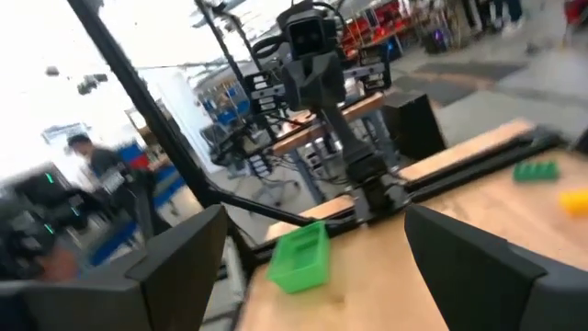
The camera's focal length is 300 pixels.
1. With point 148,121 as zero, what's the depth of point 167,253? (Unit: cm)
-59.4
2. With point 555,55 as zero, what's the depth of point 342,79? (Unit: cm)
-288.5
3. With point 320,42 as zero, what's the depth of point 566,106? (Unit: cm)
187.8
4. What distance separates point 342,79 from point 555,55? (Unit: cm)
420.0
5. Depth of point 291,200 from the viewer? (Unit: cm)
321.7
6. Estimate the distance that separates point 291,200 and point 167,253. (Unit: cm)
317.5
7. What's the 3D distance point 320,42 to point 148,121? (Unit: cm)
45.2
